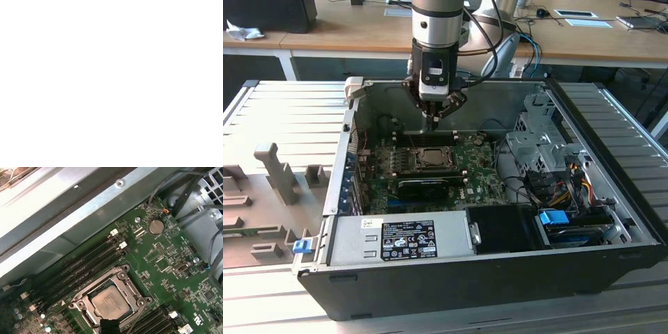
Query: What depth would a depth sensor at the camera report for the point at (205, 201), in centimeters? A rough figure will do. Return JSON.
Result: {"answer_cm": 28}
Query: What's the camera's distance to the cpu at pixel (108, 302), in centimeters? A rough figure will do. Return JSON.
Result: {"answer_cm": 24}
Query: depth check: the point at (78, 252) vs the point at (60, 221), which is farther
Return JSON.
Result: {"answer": "point at (78, 252)"}
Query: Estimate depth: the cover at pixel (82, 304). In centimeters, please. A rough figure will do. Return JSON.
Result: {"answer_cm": 24}
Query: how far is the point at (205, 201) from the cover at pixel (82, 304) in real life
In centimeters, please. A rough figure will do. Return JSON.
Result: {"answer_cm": 24}
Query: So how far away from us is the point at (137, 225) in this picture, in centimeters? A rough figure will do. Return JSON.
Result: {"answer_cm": 26}
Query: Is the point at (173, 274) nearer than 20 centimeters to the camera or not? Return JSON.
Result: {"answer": false}
